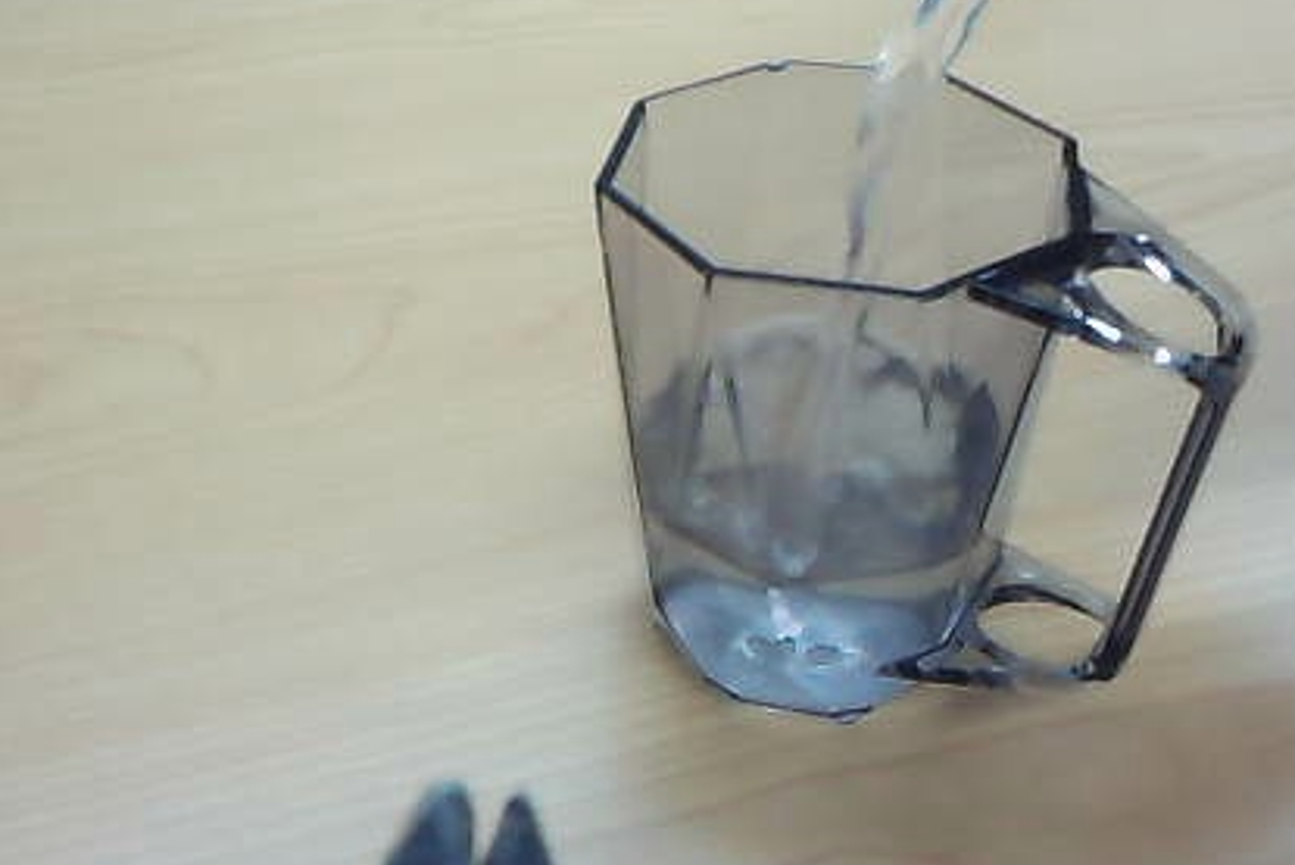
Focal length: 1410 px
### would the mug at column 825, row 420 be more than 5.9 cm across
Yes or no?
yes

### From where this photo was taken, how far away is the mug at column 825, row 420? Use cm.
about 22.5 cm

